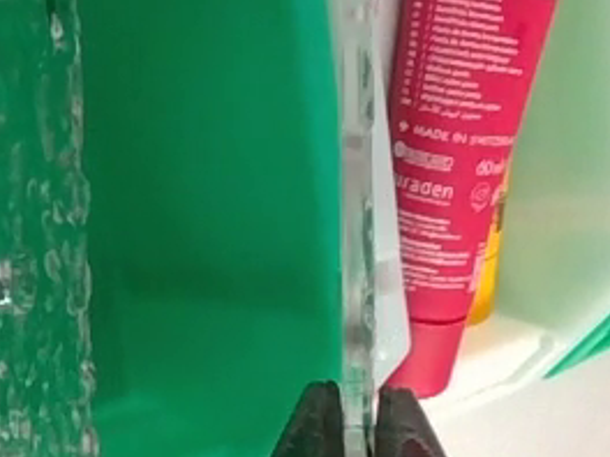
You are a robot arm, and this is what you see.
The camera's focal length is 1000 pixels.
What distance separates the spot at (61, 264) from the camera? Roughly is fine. 17 cm
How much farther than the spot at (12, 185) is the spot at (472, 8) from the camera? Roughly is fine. 6 cm
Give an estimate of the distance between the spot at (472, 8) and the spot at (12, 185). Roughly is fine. 11 cm
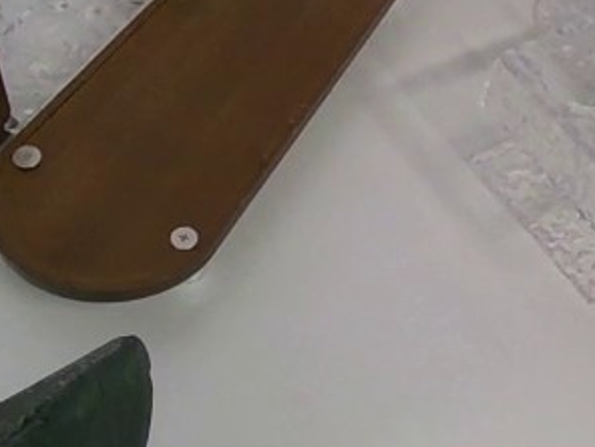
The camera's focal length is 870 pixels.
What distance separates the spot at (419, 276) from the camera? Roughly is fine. 40 cm
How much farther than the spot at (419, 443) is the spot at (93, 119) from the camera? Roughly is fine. 6 cm
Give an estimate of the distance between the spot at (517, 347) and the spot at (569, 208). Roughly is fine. 9 cm
